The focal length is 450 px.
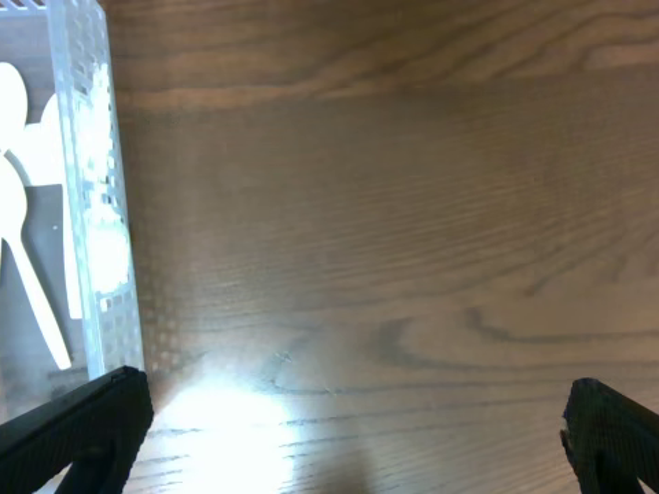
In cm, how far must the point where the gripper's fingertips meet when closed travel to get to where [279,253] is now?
26.0

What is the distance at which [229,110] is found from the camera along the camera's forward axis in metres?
0.34

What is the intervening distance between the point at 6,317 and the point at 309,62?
0.30 m

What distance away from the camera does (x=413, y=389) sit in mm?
356

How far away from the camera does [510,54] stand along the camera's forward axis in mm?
351

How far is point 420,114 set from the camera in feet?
1.15

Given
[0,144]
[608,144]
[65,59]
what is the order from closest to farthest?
[65,59], [0,144], [608,144]

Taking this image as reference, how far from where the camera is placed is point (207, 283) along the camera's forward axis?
34.8cm

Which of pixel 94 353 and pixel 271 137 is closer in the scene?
pixel 94 353

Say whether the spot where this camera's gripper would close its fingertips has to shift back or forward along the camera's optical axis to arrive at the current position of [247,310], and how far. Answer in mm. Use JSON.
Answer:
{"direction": "forward", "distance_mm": 255}

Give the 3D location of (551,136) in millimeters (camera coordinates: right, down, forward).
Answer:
(182, -91, 354)

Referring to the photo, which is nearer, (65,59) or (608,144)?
(65,59)

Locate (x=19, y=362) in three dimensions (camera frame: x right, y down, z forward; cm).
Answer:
(-22.9, 8.6, 34.2)

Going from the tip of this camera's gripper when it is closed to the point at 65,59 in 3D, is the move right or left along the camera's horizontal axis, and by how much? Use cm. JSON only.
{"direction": "left", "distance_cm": 15.2}

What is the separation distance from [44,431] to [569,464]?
412 millimetres

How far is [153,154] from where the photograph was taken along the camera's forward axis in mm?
344

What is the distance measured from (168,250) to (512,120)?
0.956 ft

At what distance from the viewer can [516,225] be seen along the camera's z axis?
0.35 m

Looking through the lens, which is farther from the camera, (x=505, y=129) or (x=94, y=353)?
(x=505, y=129)

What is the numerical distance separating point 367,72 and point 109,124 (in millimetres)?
195

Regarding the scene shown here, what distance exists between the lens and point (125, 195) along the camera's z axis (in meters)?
0.34

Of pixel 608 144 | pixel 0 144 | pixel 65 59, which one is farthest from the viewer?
pixel 608 144

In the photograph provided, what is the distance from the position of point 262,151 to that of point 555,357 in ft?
0.95

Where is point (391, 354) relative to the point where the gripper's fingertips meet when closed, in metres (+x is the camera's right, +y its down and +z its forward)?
(0.045, 0.052, 0.260)

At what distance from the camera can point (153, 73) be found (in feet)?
1.12

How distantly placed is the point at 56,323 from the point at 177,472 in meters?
0.15

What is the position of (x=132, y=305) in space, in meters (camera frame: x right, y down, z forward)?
(-0.144, 0.043, 0.335)
